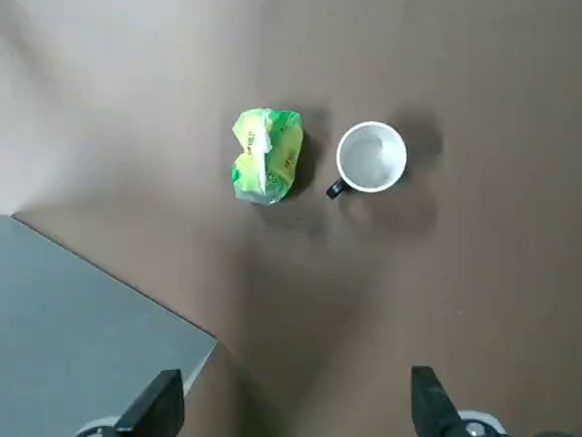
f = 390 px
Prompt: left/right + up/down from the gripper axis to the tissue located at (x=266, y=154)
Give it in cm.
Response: left 6.9 / up 12.1

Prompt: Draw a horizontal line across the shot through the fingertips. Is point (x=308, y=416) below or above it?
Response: below

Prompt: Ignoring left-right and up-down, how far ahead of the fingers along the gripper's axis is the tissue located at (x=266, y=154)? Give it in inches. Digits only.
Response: 15.6

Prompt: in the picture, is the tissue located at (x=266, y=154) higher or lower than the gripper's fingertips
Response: higher

